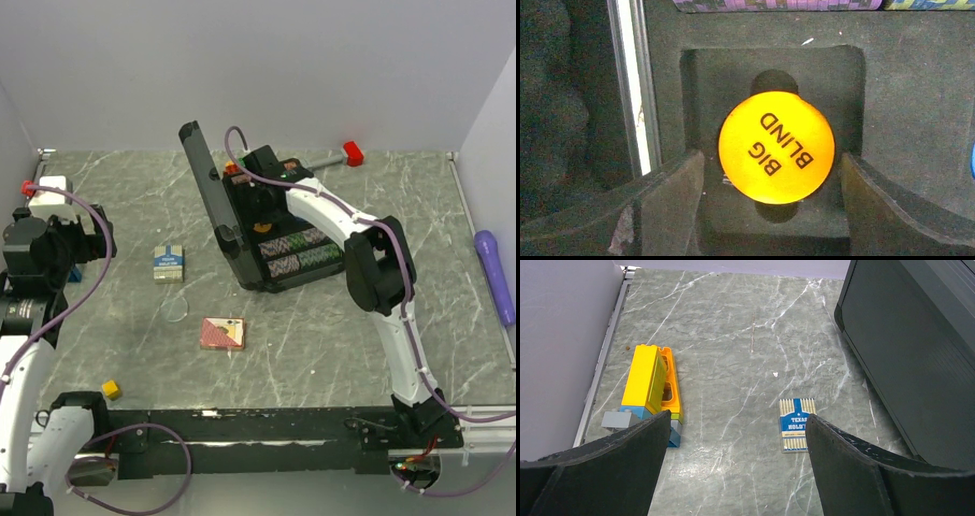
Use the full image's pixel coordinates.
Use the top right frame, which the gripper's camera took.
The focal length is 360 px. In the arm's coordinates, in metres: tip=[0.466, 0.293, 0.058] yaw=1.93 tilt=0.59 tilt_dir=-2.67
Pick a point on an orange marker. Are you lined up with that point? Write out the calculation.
Orange marker: at (776, 148)
Where the gripper would land: (769, 154)
Offset right in the picture ~ 0.002 m
Offset up in the picture ~ 0.003 m
Picture right, in the arm's axes = (cos(yaw), sin(yaw)) = (cos(1.93), sin(1.93)) = (-0.352, 0.936)
Picture up, in the arm's axes = (-sin(yaw), cos(yaw)) = (-0.936, -0.352)
Move = offset right * picture right + offset up * picture up = 0.002 * (-0.352, 0.936) + 0.003 * (-0.936, -0.352) = (-0.004, 0.001) m
Goal = tip + move = (0.466, 0.293) + (-0.004, 0.001) = (0.462, 0.294) m
Length of the move = sqrt((-0.004)**2 + 0.001**2) = 0.004 m
Lined up (within 0.02 m)? 0.004 < 0.02, so yes
